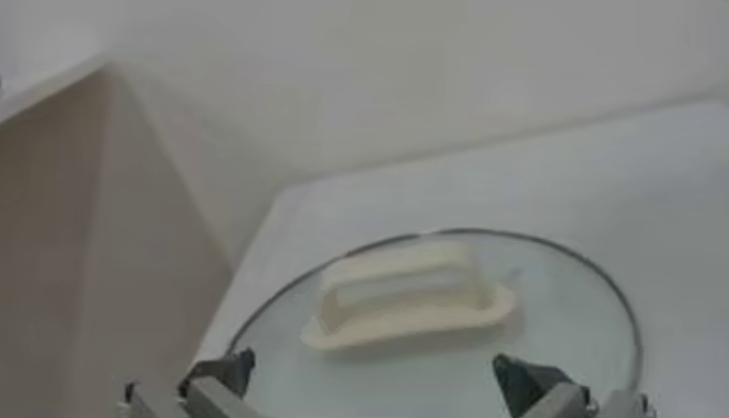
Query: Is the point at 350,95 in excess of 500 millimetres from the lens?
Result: Yes
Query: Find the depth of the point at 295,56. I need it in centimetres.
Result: Roughly 67.8 centimetres.
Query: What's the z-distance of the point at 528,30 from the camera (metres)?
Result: The camera is 0.634 metres from the point at 528,30.
